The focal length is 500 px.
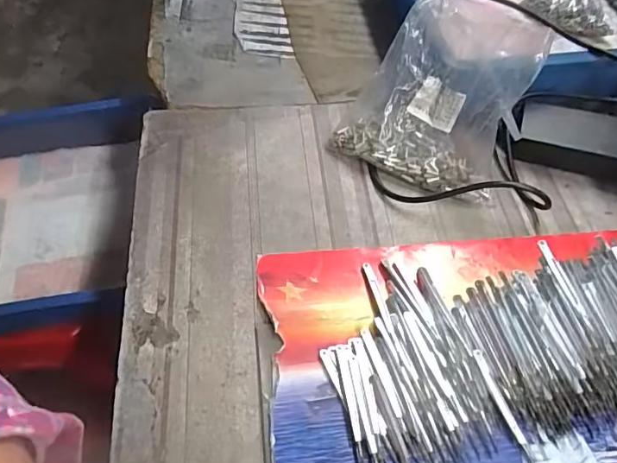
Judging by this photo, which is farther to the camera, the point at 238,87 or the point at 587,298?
the point at 238,87

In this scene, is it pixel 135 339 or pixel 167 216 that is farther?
pixel 167 216

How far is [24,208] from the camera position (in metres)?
0.632

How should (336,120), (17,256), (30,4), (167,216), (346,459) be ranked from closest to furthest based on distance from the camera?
(346,459)
(167,216)
(336,120)
(17,256)
(30,4)

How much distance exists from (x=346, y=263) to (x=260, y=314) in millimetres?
88

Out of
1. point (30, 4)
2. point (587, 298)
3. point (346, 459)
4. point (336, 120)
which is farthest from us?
point (30, 4)

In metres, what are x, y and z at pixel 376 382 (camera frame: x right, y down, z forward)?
(0.051, 0.112, 0.373)

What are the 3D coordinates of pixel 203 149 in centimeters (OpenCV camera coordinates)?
(-10.5, -8.2, 49.2)

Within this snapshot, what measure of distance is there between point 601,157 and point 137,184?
1.452 ft

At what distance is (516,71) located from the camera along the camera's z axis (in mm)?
430

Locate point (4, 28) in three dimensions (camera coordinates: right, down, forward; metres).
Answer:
(-0.876, -0.588, 1.423)

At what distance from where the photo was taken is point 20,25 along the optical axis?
1.424 m

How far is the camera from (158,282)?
1.368ft

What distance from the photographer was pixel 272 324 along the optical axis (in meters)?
0.397

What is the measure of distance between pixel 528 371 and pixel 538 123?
252 millimetres

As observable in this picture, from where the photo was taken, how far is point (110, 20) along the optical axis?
149.3 cm

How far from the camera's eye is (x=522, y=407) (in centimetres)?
36.4

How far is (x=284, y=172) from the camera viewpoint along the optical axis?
481 mm

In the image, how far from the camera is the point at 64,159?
669 mm

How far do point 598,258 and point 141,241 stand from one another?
0.385 m

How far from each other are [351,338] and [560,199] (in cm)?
25.9

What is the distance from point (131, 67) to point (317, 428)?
4.184 feet

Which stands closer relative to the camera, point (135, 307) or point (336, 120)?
point (135, 307)
